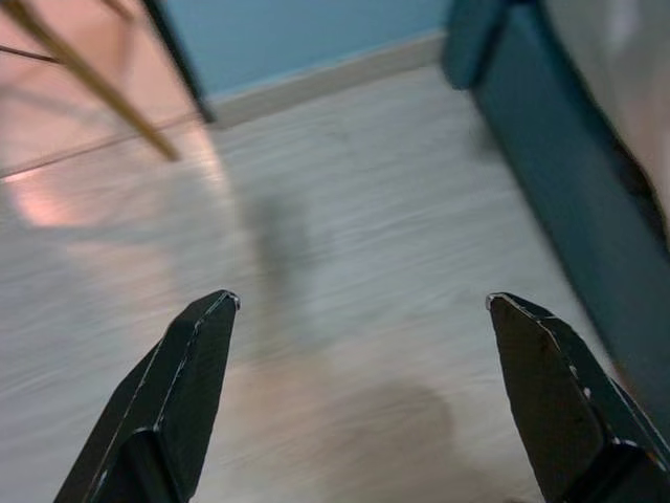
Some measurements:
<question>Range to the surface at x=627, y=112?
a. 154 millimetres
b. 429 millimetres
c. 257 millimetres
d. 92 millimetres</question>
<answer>b</answer>
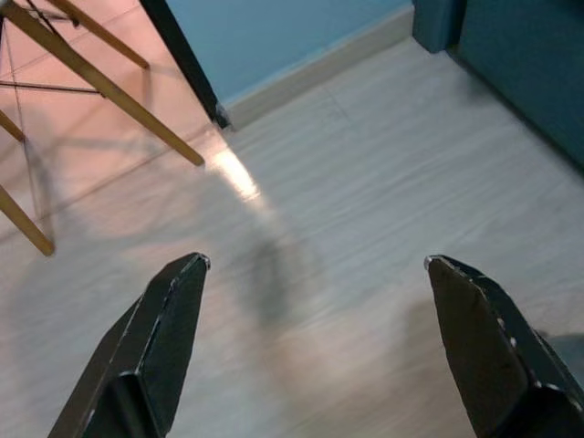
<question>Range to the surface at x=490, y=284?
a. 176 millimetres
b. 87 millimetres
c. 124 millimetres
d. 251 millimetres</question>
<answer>b</answer>
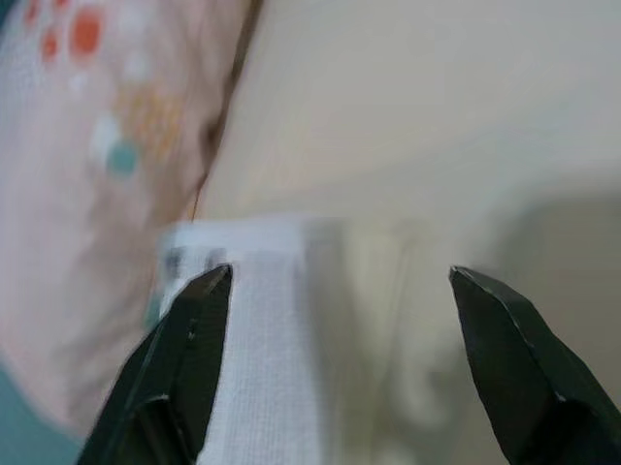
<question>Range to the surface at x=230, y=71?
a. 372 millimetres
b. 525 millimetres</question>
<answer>a</answer>
